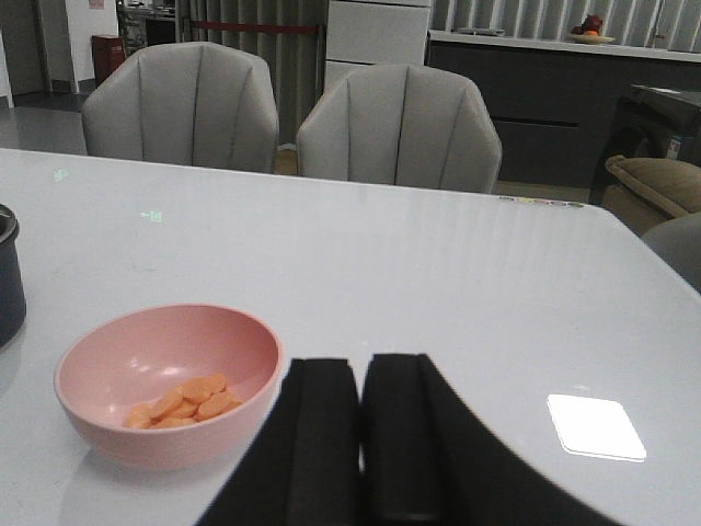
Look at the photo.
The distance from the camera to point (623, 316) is 55.7 cm.
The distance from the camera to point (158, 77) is 136.1 cm.
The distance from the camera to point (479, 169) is 121.7 cm.
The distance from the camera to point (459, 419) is 8.7 cm.
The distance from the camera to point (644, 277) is 64.5 cm.
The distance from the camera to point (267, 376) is 37.3 cm.
